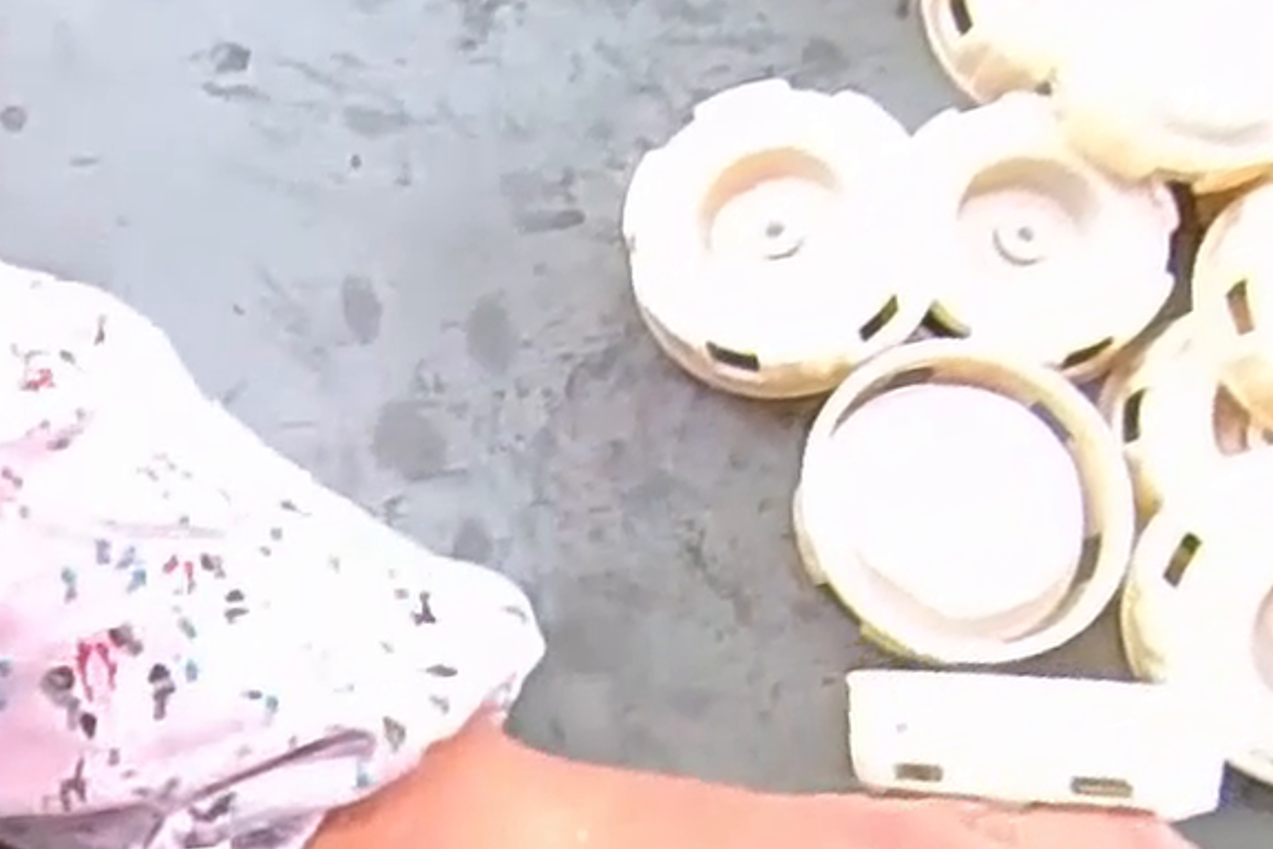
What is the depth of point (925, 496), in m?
0.318
